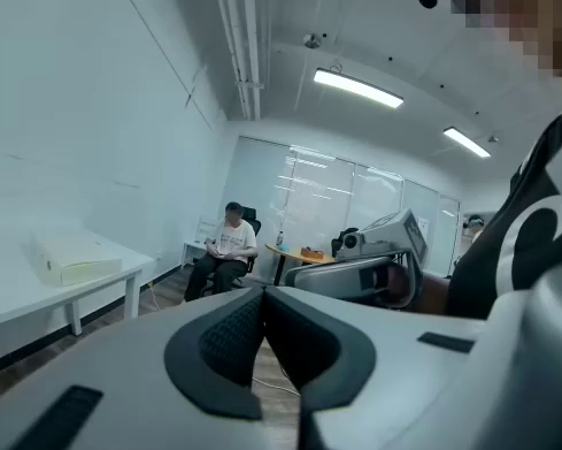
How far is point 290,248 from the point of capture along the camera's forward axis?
86.66 inches

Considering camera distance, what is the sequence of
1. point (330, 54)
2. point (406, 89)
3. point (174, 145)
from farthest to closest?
point (406, 89), point (330, 54), point (174, 145)

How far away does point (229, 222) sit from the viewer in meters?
1.806

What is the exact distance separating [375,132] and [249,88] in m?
2.404

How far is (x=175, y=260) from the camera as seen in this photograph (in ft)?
6.805

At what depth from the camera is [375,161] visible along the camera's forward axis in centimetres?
285.5

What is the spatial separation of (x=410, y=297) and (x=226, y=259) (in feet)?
5.611

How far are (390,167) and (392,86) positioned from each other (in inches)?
55.20

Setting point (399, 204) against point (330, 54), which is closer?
point (330, 54)

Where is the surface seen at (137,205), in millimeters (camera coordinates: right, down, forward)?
(-1165, -130, 1129)

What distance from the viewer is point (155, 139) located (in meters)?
1.111

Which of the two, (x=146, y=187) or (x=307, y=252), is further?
(x=307, y=252)

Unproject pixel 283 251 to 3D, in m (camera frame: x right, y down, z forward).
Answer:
(0.028, 0.298, 1.960)

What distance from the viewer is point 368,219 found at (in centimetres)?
292.1

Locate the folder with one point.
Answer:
(75, 258)

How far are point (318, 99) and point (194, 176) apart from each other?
2.414 metres

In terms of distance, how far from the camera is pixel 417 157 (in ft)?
9.594

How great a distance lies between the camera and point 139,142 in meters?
0.946
